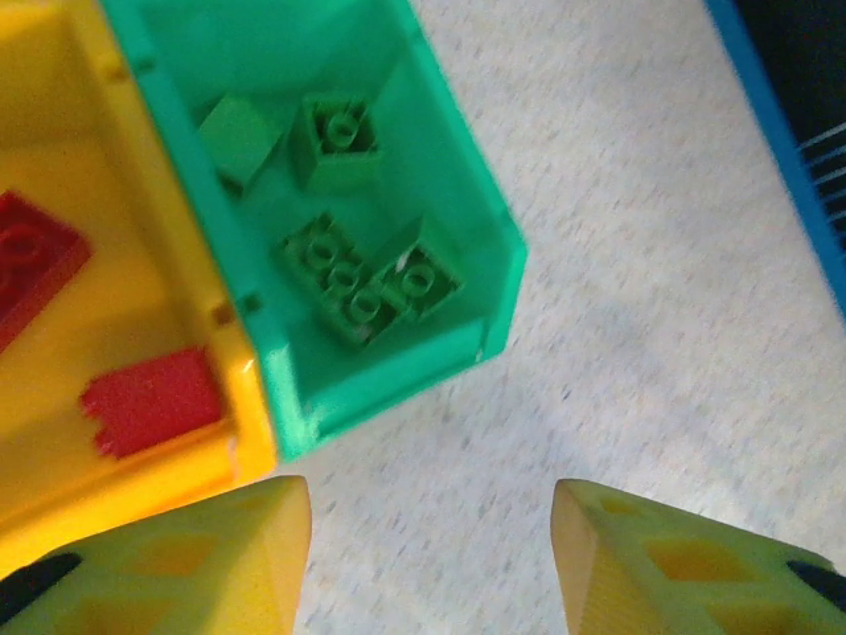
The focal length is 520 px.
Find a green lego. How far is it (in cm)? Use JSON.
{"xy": [336, 152], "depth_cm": 24.1}
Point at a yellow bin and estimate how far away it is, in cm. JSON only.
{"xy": [83, 155], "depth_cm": 22.5}
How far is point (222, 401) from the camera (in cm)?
19.5
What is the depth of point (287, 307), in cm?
24.7
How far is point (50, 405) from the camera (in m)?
0.201
